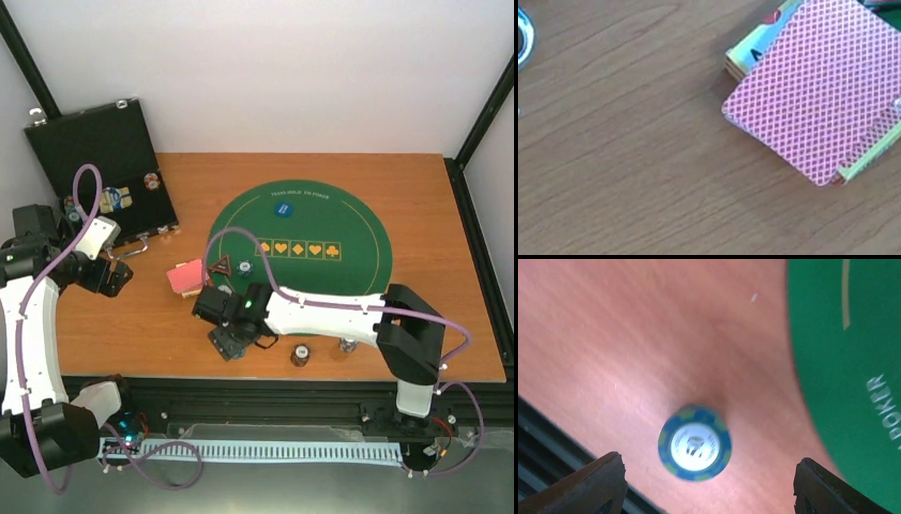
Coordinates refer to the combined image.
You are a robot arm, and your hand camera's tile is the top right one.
**Exceeds 5 centimeters in width: the cards at pixel (824,82)?**
yes

